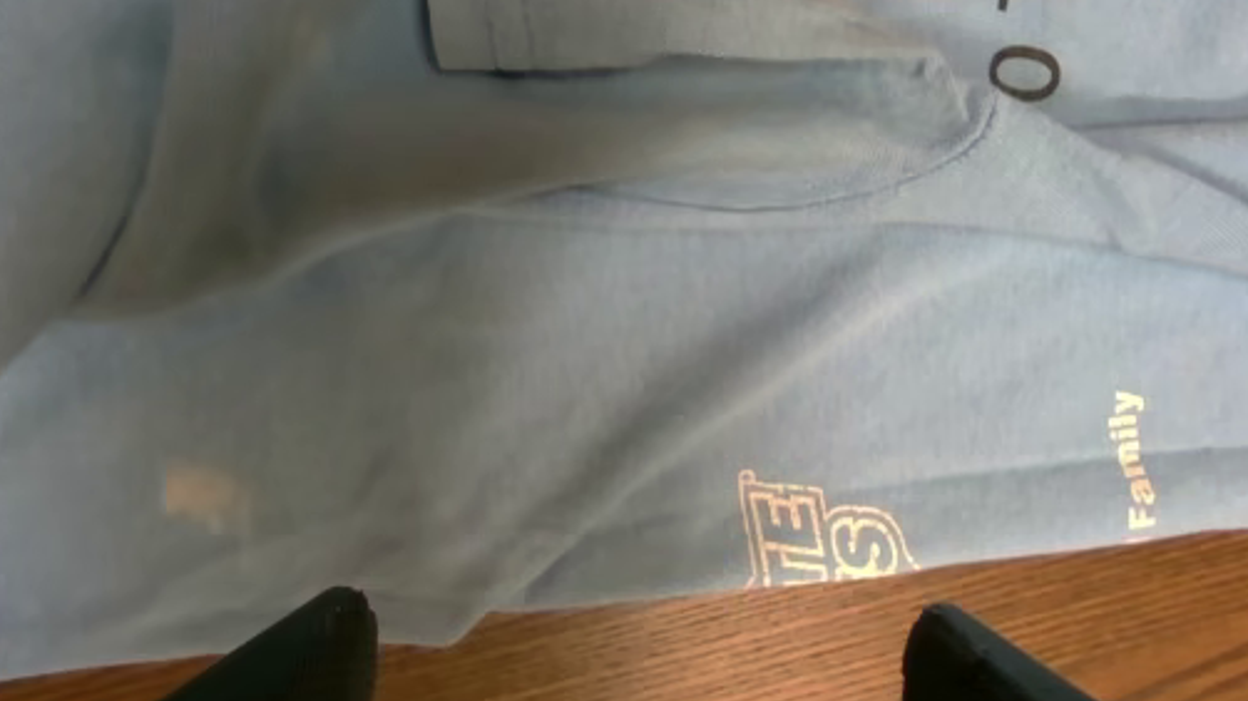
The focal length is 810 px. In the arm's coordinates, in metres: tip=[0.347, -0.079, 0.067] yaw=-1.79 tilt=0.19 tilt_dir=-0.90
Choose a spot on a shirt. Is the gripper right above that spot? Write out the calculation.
Shirt: pixel (592, 346)
Where the gripper would land: (599, 398)
Error right in the image ≈ -0.001 m
Error up in the image ≈ 0.011 m
Image right, in the arm's axes = (cos(yaw), sin(yaw)) = (cos(-1.79), sin(-1.79)) = (-0.217, -0.976)
Image up, in the arm's axes = (-sin(yaw), cos(yaw)) = (0.976, -0.217)
Move = error right × image right + error up × image up = -0.001 × (-0.217, -0.976) + 0.011 × (0.976, -0.217) = (0.011, -0.001) m
Target = tip + move = (0.347, -0.079) + (0.011, -0.001) = (0.358, -0.080) m
Distance to move = √(0.011² + (-0.001)²) = 0.011 m
Lined up (within 0.02 m)? 0.011 < 0.02, so yes
